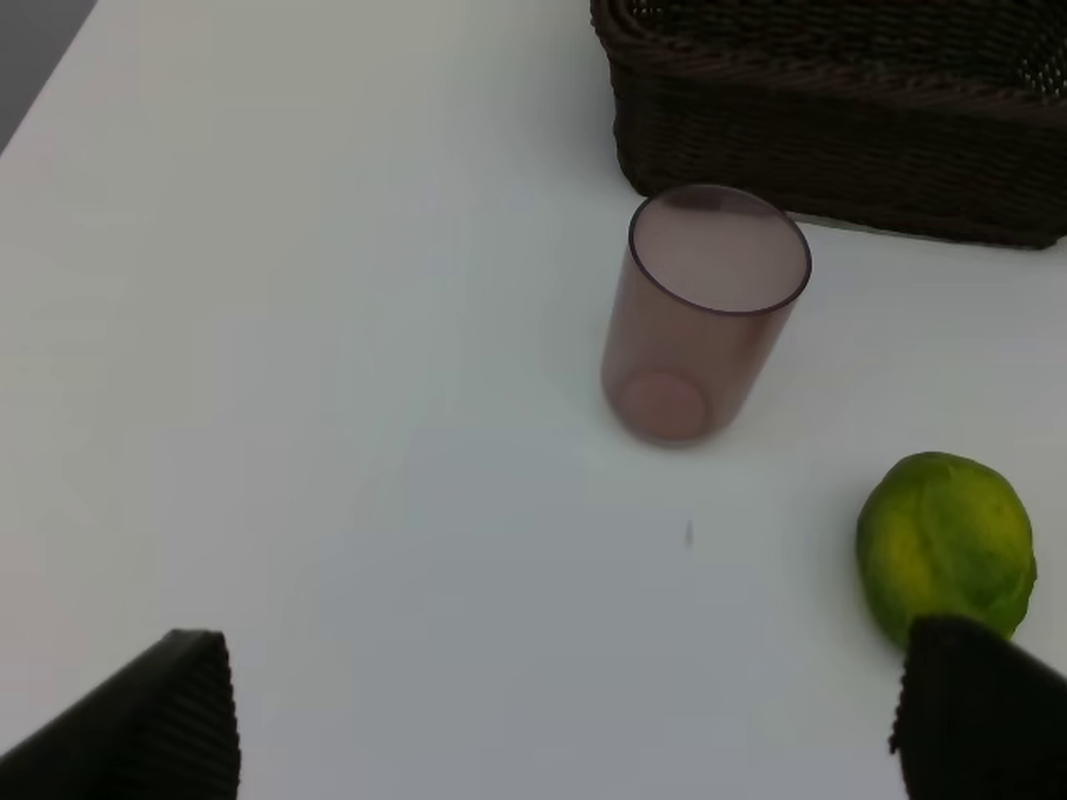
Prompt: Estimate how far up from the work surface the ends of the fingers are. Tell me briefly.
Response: The drop is 23.8 centimetres.

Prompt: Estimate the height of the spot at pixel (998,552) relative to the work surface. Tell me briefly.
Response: It's 5.3 centimetres up.

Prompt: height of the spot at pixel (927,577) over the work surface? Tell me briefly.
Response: It's 4.5 centimetres up.

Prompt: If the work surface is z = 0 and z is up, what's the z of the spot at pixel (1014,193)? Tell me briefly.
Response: Its height is 4.2 centimetres.

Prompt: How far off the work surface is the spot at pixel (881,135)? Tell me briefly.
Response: It's 6.6 centimetres up.

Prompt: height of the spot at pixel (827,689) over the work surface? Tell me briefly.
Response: Its height is 0.0 centimetres.

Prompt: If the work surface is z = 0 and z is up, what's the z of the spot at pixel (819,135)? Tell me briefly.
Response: Its height is 6.1 centimetres.

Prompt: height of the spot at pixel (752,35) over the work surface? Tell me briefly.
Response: It's 2.4 centimetres up.

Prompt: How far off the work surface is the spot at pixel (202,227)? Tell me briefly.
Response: Its height is 0.0 centimetres.

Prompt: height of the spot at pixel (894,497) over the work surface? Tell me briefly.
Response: Its height is 4.4 centimetres.

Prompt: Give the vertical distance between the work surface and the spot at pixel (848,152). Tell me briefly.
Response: Its height is 5.3 centimetres.

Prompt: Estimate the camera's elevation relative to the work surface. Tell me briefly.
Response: The camera is at 35.5 centimetres.

